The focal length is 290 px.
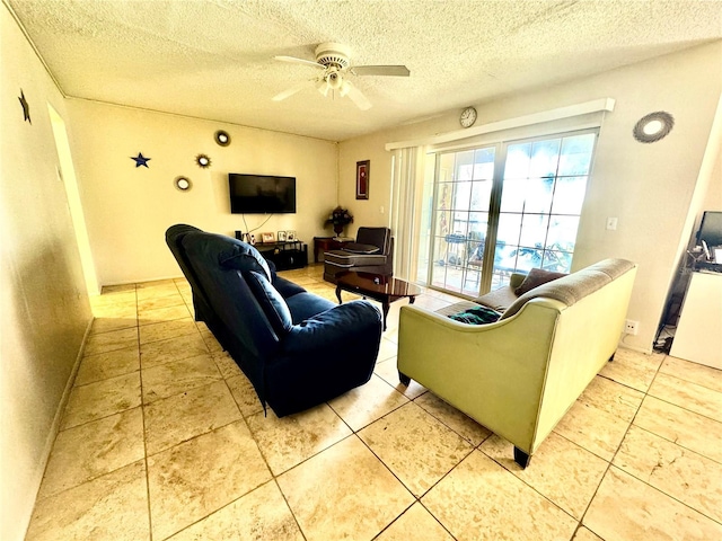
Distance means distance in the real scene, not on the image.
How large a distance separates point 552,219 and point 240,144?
14.5ft

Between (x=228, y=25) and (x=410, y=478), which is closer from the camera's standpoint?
(x=410, y=478)

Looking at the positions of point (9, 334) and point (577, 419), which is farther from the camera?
point (577, 419)

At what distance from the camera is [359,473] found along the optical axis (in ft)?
4.30

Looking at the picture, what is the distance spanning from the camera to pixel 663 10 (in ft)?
5.46

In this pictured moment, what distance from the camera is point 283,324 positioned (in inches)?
56.4

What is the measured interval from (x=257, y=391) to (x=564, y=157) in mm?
3349

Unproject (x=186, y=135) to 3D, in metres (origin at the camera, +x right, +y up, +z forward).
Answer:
(-2.48, 1.92, 4.10)

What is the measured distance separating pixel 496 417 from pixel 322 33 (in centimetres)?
260

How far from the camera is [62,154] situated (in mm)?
3275

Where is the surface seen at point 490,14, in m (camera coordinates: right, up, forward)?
(0.79, 1.56, 1.75)

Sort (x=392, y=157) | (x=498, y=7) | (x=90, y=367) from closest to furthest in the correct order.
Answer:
(x=498, y=7) → (x=90, y=367) → (x=392, y=157)

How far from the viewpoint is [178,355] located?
2273mm

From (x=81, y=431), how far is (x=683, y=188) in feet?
13.7

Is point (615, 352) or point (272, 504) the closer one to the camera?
point (272, 504)

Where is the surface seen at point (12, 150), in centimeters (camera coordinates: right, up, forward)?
(-195, 67, 161)

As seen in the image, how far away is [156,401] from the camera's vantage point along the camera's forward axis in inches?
69.2

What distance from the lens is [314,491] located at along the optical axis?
1.23 meters

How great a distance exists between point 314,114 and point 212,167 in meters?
1.81

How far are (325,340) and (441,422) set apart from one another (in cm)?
81

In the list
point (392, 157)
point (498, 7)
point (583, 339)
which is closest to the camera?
point (583, 339)

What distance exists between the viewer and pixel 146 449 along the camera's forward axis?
143 cm

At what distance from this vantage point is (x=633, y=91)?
2301 mm
